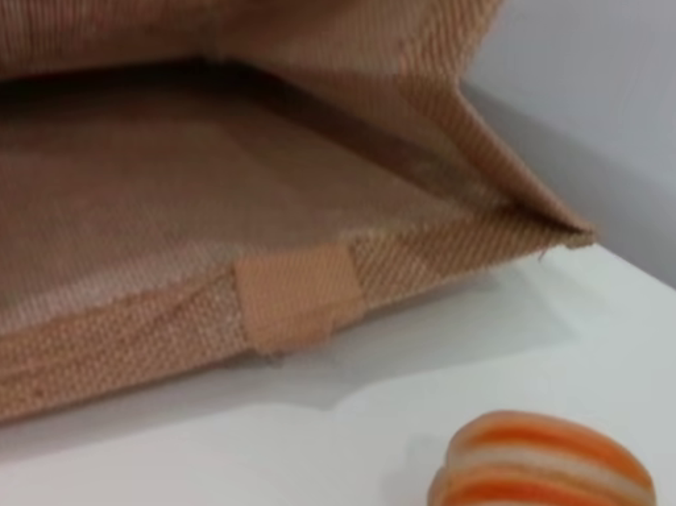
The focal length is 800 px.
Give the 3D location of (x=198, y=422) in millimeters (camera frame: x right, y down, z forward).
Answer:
(-40, 48, 229)

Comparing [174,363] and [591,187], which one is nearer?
[174,363]

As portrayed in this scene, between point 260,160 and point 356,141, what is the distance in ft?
0.137

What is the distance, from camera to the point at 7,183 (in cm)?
30.0

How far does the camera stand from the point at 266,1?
337 mm

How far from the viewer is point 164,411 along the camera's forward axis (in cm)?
23.0

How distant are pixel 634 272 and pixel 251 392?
17.4 centimetres

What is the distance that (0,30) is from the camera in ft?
0.995

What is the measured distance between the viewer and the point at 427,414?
0.245 meters

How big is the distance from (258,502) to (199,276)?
8.1 centimetres

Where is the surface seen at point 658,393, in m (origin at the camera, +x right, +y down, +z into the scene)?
(0.109, 0.048, 0.270)

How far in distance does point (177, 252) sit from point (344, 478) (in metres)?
0.099

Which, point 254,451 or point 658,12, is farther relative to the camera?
point 658,12

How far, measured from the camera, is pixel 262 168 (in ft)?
1.066

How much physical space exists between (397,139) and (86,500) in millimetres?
187

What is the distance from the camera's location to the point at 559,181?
0.394 m

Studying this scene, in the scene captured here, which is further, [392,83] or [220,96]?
[220,96]

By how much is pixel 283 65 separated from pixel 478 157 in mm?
98

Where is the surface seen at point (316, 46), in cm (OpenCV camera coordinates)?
(-0.8, -7.7, 30.2)

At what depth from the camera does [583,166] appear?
0.382 metres

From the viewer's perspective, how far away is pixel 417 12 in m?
0.254
